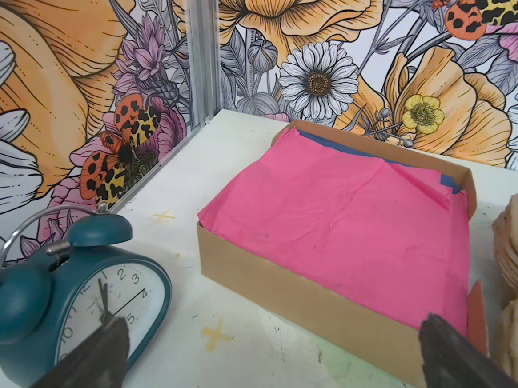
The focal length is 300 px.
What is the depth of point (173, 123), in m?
0.482
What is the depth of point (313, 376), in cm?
20.9
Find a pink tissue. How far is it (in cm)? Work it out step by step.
Location: (359, 222)
Edges: (245, 168), (469, 270)
Apparent size = √((469 - 245)² + (270 - 168)²) = 246 px
Actual size ≈ 21.1 cm
Distance = focal length × actual size / apparent size = 300 × 21.1 / 246 = 25.7 cm
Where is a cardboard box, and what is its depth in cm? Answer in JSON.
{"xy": [376, 338], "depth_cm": 19.8}
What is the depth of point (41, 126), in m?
0.277
